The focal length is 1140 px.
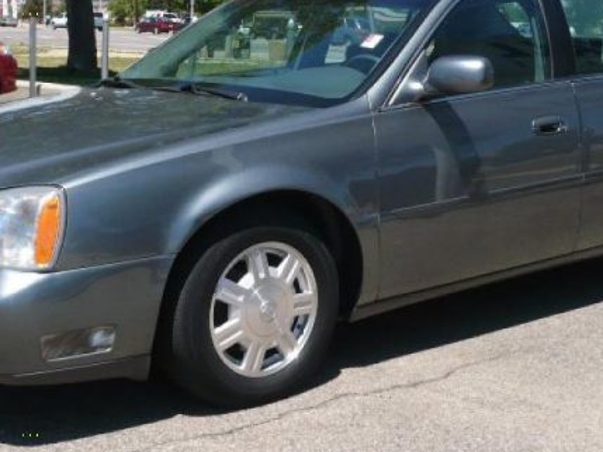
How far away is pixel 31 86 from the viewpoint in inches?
476

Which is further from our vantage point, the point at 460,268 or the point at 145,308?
the point at 460,268

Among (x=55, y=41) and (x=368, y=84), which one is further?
(x=55, y=41)

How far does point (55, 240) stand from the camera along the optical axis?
3633mm

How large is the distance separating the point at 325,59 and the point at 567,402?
1.68 meters

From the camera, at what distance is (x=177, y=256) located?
388 centimetres

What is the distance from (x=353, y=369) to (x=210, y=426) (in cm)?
83

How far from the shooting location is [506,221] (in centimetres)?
481

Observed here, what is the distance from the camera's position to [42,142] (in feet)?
13.5

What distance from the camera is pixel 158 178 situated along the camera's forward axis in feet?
12.5

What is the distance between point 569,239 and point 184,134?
198cm

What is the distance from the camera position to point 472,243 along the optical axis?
4.72 m

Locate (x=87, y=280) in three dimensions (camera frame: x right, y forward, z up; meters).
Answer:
(-0.69, 3.67, -0.17)

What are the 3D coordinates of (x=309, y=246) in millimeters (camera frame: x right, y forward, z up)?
(31, 4170, -74)

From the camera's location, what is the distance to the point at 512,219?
483cm

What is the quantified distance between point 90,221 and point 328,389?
1.23 metres

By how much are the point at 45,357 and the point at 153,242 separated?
1.66ft

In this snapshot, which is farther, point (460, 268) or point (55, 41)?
point (55, 41)

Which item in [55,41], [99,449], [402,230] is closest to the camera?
[99,449]

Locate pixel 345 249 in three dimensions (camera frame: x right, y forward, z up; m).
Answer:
(0.17, 4.41, -0.09)

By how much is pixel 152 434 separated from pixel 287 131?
1183mm

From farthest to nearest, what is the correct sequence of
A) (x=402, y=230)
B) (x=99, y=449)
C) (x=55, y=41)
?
(x=55, y=41), (x=402, y=230), (x=99, y=449)

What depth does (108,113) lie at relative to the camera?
4.56 meters
